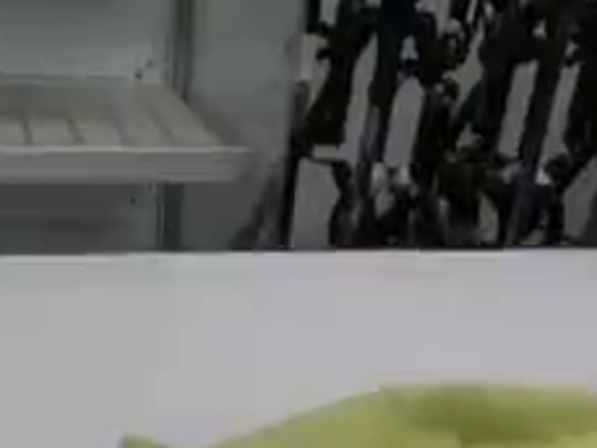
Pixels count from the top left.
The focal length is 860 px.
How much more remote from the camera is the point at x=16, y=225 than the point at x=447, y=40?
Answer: 18 centimeters.
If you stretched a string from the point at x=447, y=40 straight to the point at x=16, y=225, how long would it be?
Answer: 66 centimeters.
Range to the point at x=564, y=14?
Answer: 131 centimeters.
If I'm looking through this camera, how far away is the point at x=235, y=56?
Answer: 105 centimeters.
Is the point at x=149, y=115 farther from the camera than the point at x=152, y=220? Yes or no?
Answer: No.
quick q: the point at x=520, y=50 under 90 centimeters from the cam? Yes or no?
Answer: No.
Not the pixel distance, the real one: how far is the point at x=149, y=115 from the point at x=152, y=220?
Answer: 27 centimeters.
